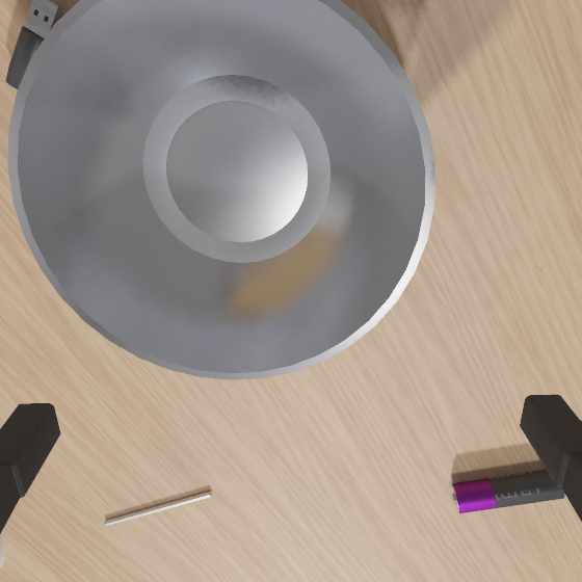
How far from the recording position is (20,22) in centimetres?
18.7

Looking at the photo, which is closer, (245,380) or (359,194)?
(359,194)

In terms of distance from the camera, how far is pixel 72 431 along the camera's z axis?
0.876 feet

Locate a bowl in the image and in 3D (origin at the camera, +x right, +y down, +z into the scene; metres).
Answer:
[221, 179], at (-0.027, -0.043, 0.204)

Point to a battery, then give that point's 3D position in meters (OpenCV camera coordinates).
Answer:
(505,491), at (0.104, 0.097, 0.257)

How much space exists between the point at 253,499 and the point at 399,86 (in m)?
0.219

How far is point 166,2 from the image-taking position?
0.156 metres

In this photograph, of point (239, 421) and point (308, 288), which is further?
point (239, 421)

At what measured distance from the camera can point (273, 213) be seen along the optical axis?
209mm

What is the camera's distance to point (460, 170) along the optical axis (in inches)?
8.01

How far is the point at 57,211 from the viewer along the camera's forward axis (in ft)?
0.603

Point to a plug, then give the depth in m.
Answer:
(32,36), 0.179 m

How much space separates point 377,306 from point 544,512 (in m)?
0.178

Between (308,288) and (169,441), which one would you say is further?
(169,441)

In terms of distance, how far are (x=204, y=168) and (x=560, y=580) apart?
296mm

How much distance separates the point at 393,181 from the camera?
0.591 ft

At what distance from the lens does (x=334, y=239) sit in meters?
0.206

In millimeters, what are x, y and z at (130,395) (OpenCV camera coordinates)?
(-77, 50, 256)

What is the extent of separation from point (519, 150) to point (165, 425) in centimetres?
20.0

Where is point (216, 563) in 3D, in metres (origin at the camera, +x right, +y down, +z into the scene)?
(-0.043, 0.156, 0.305)
